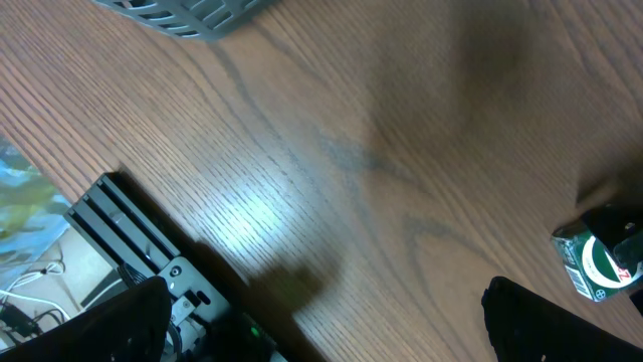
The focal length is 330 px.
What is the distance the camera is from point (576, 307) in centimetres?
31.4

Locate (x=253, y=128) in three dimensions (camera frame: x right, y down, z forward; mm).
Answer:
(-69, -52, 318)

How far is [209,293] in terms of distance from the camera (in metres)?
0.300

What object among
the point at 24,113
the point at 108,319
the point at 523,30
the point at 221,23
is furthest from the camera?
the point at 24,113

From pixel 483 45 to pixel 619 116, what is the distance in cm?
14.2

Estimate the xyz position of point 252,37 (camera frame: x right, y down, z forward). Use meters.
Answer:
(-0.069, -0.138, 0.312)

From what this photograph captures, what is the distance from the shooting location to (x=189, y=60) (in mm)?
317

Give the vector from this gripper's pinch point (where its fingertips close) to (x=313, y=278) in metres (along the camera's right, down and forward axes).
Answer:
(-0.010, 0.062, 0.230)

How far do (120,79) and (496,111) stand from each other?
368 millimetres

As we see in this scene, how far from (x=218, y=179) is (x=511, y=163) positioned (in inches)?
11.17

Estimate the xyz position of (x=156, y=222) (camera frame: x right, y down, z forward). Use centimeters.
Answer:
(-16.4, 4.0, 31.7)

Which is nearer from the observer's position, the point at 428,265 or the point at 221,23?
the point at 221,23

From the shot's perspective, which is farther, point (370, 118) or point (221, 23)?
point (370, 118)

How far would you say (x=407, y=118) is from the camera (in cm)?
31.0

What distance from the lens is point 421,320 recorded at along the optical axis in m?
0.323

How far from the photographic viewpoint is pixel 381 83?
30.9 centimetres

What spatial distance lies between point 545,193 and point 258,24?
0.317 metres

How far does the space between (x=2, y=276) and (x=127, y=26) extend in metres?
0.292

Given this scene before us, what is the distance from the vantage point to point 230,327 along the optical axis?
0.984ft

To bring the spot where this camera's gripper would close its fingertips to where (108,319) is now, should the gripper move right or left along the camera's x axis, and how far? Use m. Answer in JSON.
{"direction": "left", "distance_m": 0.046}

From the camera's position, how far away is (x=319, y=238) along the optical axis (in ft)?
1.058

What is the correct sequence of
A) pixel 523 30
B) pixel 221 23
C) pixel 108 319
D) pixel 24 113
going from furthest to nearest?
pixel 24 113, pixel 523 30, pixel 221 23, pixel 108 319

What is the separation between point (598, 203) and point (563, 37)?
0.522 feet

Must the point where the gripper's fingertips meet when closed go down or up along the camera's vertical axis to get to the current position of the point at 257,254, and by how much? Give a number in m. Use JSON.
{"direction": "down", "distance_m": 0.040}

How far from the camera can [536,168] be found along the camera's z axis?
1.007 feet

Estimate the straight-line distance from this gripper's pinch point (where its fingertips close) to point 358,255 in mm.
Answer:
232

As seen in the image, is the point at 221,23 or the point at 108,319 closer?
the point at 108,319
